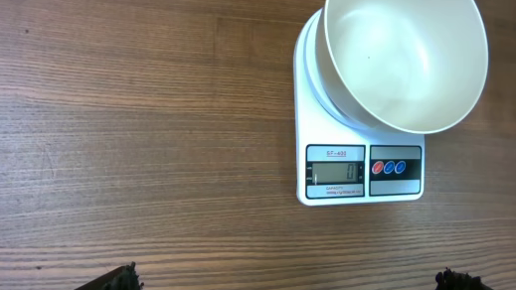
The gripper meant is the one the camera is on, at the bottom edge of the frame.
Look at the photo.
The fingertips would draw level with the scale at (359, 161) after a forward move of 242mm.
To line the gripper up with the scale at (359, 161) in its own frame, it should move 66mm to the right and 67mm down.
